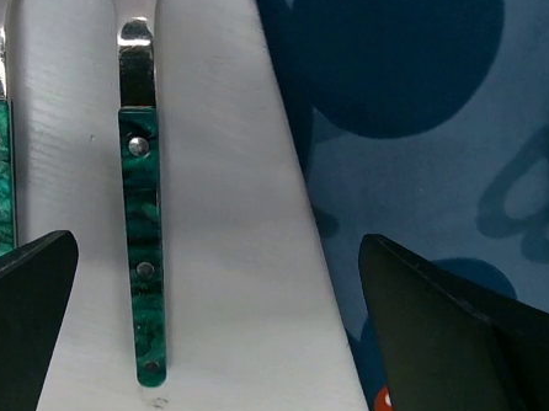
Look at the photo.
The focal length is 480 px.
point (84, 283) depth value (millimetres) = 176
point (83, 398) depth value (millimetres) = 199
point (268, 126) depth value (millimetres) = 163
